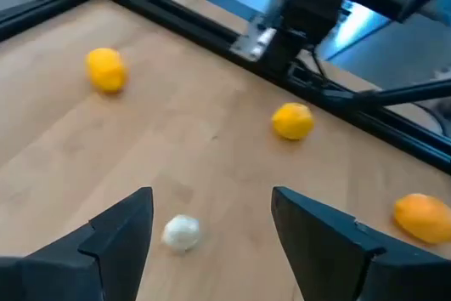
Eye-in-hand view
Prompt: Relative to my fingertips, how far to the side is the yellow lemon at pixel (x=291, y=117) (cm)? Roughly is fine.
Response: I'd say 14 centimetres to the right.

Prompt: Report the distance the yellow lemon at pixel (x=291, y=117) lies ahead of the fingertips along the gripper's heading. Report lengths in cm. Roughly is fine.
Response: Around 29 centimetres forward.

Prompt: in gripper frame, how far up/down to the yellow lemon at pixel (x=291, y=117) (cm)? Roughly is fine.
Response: It's 3 centimetres down in the gripper's frame.

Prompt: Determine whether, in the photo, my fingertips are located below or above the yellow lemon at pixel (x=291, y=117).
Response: In the photo, the fingertips are below the yellow lemon at pixel (x=291, y=117).

